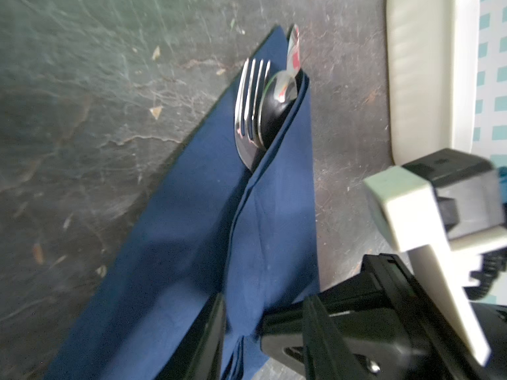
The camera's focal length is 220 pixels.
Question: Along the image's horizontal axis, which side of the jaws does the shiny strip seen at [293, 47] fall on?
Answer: right

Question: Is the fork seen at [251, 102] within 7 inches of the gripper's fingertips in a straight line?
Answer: yes

